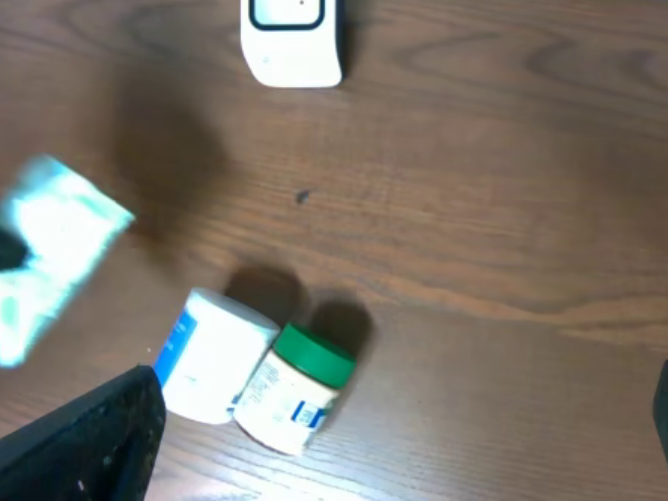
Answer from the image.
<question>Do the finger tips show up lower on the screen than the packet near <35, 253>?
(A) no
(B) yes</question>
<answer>(B) yes</answer>
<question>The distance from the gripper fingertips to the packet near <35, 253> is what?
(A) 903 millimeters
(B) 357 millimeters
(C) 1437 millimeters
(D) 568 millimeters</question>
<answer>(B) 357 millimeters</answer>
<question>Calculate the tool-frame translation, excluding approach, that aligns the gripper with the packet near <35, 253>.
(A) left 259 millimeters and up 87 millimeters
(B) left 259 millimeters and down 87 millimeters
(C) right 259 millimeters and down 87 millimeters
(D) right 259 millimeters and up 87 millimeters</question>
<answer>(B) left 259 millimeters and down 87 millimeters</answer>
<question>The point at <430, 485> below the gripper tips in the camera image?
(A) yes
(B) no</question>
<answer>(A) yes</answer>
